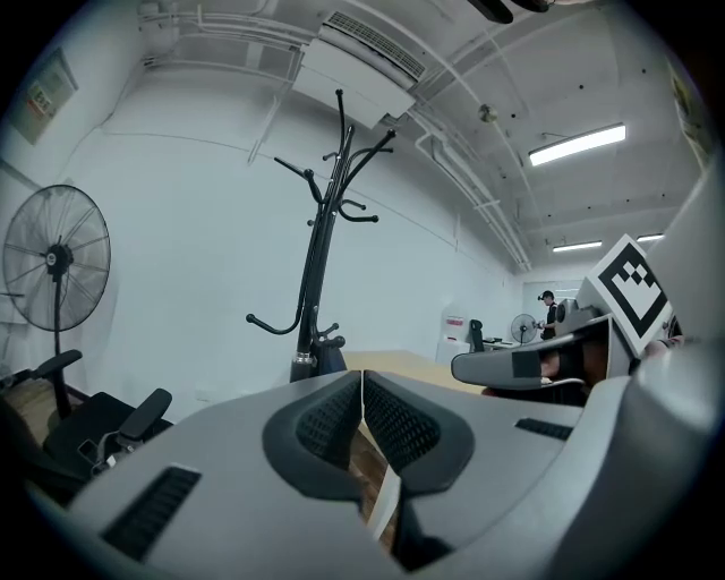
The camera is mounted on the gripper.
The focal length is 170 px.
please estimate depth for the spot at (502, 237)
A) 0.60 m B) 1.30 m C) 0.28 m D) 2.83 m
D)
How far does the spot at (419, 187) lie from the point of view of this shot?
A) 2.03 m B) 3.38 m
A)
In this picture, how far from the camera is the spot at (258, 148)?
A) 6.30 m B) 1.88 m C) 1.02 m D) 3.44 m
C)
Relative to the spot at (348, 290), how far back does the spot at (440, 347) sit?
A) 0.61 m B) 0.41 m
A)
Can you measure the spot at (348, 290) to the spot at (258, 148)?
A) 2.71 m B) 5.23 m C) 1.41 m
C)
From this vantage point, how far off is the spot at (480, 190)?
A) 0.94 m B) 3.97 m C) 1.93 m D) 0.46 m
C)
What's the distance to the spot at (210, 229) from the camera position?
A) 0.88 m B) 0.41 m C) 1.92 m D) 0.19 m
A)
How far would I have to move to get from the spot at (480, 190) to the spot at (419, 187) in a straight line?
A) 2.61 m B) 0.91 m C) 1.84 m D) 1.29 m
B)
